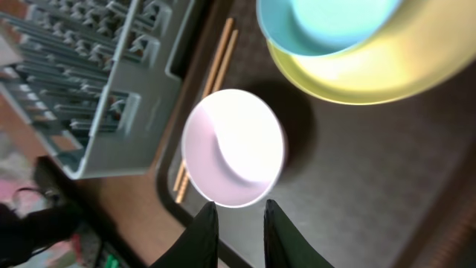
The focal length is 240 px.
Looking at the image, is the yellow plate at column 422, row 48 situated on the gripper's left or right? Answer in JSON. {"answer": "right"}
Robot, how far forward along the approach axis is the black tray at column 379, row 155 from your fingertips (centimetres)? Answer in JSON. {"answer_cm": 11.9}
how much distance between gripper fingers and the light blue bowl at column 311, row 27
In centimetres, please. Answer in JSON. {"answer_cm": 22.1}
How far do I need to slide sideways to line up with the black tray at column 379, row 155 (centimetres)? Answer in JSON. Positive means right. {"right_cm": 13.0}
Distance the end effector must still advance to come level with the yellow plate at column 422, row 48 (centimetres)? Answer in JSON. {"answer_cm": 14.0}
